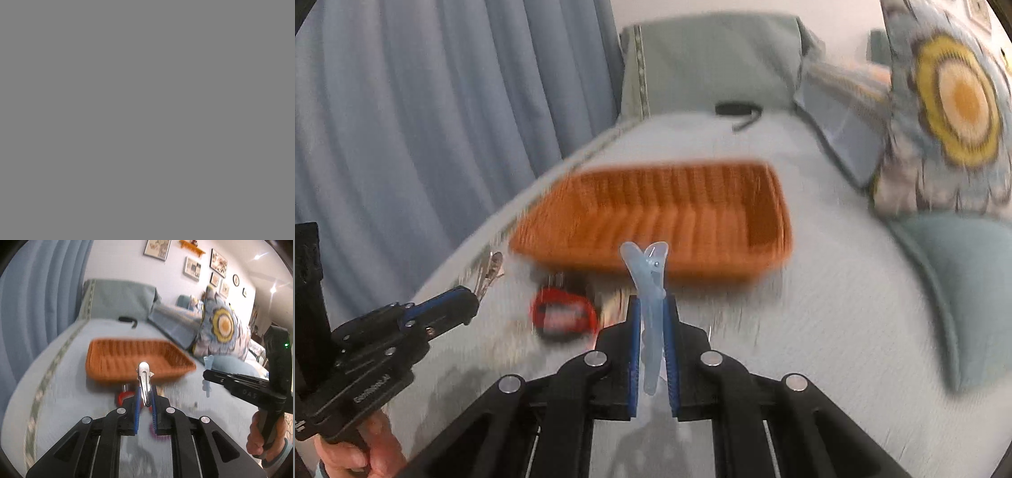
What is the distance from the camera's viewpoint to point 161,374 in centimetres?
24.9

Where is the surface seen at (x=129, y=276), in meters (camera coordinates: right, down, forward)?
(-0.198, -1.004, 1.045)

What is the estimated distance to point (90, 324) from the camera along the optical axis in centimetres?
76.8

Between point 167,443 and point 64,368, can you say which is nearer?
point 167,443

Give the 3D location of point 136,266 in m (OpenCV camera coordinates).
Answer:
(-0.113, -1.139, 0.990)

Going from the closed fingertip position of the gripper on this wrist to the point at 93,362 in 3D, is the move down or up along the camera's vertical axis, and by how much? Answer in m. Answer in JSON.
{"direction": "up", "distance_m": 0.031}

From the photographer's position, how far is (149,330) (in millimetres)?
864

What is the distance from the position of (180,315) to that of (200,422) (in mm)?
807

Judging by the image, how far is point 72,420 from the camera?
0.160 m

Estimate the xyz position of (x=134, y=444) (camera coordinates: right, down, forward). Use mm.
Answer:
(-20, 146, 156)

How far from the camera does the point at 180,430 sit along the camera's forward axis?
0.192 ft

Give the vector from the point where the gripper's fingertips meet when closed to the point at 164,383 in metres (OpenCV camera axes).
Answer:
(0.054, 0.029, 0.186)

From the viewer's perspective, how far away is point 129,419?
0.237 ft

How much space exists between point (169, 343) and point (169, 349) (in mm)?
23

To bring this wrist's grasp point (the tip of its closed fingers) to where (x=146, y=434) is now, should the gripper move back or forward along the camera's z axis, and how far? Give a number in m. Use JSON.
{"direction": "forward", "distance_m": 0.048}

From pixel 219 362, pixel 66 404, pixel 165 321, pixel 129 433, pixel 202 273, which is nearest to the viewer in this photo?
pixel 129 433

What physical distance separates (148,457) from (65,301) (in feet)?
3.173

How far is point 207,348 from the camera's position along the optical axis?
0.493m

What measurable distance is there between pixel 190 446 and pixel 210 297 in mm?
605

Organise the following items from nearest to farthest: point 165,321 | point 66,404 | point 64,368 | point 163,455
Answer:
point 163,455
point 66,404
point 64,368
point 165,321

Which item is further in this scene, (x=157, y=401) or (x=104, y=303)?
(x=104, y=303)

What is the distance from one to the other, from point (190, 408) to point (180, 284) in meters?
1.594

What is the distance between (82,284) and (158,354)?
4.010 feet

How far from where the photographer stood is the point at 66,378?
0.820 feet

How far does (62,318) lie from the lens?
62.8 cm

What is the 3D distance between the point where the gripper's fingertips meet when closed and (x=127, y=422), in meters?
0.063

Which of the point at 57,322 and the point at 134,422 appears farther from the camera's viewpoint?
the point at 57,322
